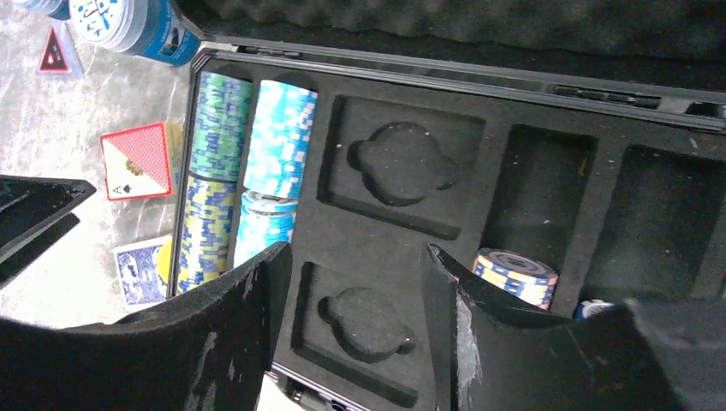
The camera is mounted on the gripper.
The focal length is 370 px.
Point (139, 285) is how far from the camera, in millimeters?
Looking through the camera, point (139, 285) is about 363 millimeters away.
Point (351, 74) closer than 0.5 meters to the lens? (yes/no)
Yes.
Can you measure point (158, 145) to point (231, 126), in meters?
Point (231, 126) lies at a distance from point (158, 145) of about 0.129 meters.
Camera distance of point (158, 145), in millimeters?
In this image, the depth of point (158, 145) is roughly 331 millimeters.
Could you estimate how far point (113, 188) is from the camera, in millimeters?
In camera coordinates, point (113, 188) has a depth of 361 millimeters.
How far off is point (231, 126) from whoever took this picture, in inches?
Point (231, 126) is at a depth of 9.7 inches.
